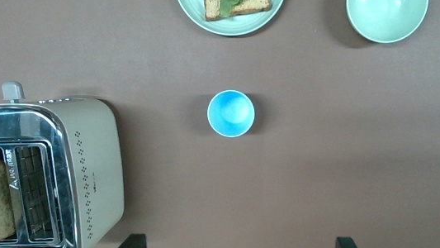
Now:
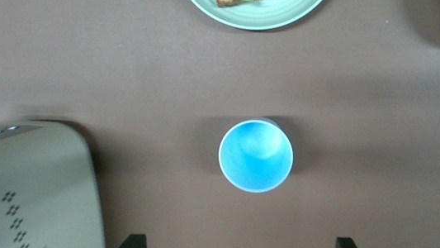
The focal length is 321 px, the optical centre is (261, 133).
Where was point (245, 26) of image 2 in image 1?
[224, 33]
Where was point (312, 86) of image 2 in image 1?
[269, 73]
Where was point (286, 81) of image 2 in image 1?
[252, 70]
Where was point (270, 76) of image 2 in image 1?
[241, 66]
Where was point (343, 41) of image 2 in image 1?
[288, 43]
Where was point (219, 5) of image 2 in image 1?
[206, 20]
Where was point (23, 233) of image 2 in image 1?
[84, 159]
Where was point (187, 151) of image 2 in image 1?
[184, 119]
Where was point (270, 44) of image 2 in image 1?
[240, 45]
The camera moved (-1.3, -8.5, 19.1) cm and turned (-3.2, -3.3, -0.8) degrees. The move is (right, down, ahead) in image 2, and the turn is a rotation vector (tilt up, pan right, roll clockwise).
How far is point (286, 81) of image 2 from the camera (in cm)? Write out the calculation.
In image 1: (252, 70)
Lens distortion: small
Corrected for the turn = (252, 70) rotated by (3.2, 3.3, 0.8) degrees = (272, 51)
Shift in y = 51 − 81 = -30 px
Pixels from centre = 51 − 133 = -82 px
Depth = (focal length × move down − pixels from centre × move ahead) ÷ shift = (321 × (-8.5) − (-82) × 19.1) ÷ (-30) = (-2728.5 − (-1566.2)) ÷ (-30) = -1162.3 ÷ (-30) = 38.7 cm
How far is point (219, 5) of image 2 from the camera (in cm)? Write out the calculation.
In image 1: (206, 20)
Lens distortion: small
Corrected for the turn = (206, 20) rotated by (3.2, 3.3, 0.8) degrees = (226, 0)
Shift in x = 226 − 219 = 7 px, too small to triangulate
Estimated depth ≈ 36.2 cm
